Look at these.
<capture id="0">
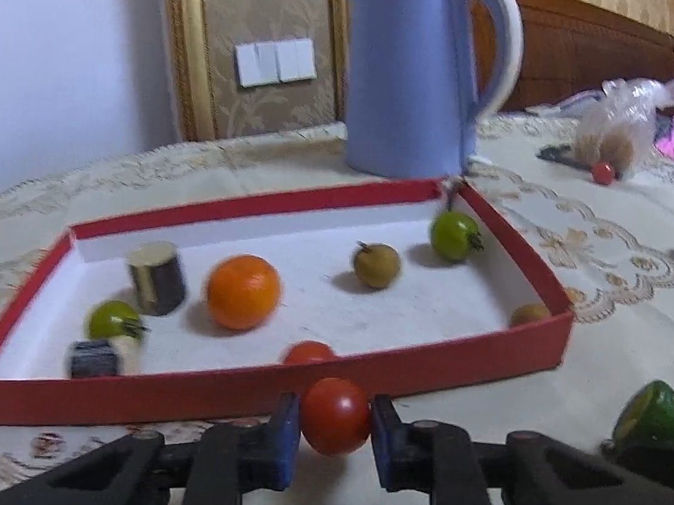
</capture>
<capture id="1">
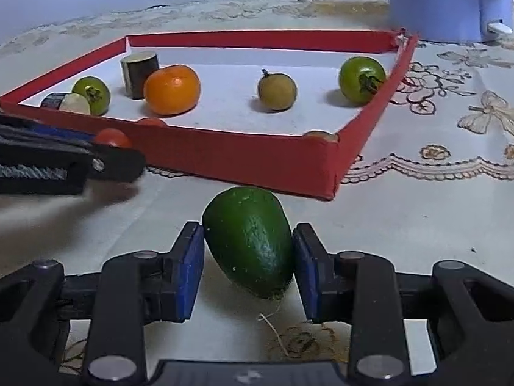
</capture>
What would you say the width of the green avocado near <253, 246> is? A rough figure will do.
Approximately 1 inch.
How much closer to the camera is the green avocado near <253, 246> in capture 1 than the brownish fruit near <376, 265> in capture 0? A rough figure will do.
6 inches.
